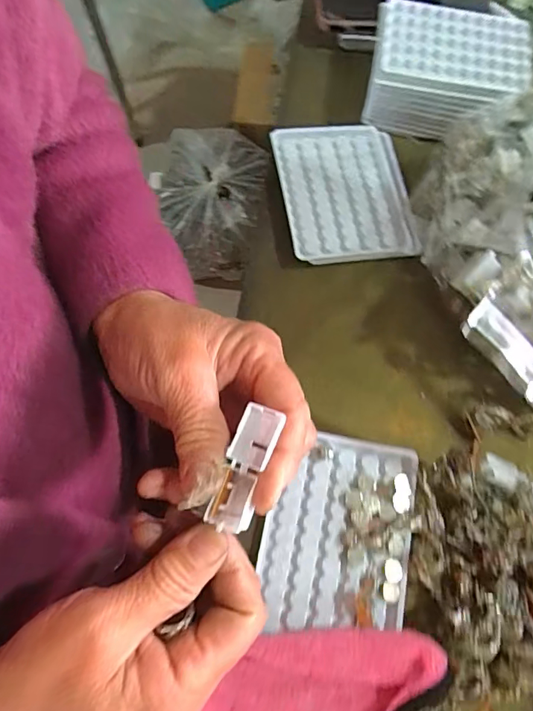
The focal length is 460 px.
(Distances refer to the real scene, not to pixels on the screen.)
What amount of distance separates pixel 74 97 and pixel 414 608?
376mm

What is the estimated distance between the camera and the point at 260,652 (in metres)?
0.247

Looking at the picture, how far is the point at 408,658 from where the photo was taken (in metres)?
0.242

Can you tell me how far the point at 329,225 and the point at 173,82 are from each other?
1.485 metres

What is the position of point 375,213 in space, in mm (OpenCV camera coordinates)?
(94, -114, 401)

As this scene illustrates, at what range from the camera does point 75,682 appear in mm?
167

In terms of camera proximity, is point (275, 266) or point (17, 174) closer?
point (17, 174)

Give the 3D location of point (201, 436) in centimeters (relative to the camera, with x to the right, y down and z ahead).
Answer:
(-2.8, 3.9, 20.9)

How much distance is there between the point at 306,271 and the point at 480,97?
20.7 centimetres

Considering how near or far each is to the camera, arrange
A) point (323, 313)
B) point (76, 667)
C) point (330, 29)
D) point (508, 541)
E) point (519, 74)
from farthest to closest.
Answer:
1. point (330, 29)
2. point (519, 74)
3. point (323, 313)
4. point (508, 541)
5. point (76, 667)

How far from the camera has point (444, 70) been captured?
16.30 inches

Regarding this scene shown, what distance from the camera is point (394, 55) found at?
0.422 m

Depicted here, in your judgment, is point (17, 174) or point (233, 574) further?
point (17, 174)

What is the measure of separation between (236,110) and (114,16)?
461mm

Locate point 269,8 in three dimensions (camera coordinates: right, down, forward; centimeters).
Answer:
(2.2, -115.9, 171.0)

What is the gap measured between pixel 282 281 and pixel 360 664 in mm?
271

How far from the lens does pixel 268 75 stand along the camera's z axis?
1.375m

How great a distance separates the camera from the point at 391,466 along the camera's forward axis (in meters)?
0.308

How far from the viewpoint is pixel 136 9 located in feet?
5.213

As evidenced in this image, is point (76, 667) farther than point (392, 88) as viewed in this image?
No

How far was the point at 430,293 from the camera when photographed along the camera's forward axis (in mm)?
371

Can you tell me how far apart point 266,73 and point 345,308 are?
4.091 feet

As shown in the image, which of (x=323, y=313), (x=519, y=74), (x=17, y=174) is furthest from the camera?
(x=519, y=74)
